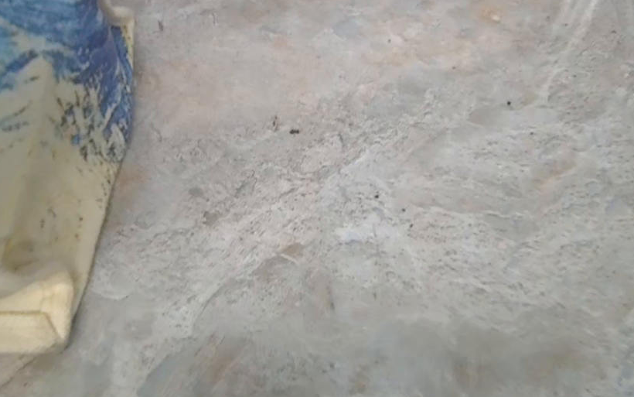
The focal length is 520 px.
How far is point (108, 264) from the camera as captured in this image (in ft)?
0.620

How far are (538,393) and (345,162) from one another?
0.107 m

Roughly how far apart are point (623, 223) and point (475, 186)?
0.195 ft

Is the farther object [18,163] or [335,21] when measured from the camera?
[335,21]

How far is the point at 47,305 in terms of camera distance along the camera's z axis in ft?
0.541

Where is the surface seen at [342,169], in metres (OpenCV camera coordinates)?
(0.010, -0.012, 0.219)

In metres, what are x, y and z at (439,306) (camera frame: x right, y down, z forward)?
(0.043, 0.035, 0.186)

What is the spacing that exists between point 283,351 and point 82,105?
106mm

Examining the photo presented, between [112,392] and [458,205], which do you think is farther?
[458,205]

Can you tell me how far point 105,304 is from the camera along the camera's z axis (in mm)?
180

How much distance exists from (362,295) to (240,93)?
10.9cm

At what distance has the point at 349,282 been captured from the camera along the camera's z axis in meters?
0.190

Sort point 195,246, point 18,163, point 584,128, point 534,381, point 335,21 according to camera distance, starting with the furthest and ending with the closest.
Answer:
point 335,21 > point 584,128 > point 195,246 > point 534,381 > point 18,163

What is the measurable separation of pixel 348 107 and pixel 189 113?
0.072m

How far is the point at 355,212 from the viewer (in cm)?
20.7

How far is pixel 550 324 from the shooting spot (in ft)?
0.605

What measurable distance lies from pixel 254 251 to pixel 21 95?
9.0cm

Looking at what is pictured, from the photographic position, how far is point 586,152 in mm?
231

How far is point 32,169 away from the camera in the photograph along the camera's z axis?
0.510 feet

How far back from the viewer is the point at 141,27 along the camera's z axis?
0.267m

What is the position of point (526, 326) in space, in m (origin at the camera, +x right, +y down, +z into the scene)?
(0.073, 0.041, 0.184)

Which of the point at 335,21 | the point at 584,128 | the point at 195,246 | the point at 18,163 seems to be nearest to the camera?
the point at 18,163

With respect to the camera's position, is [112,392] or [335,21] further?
[335,21]
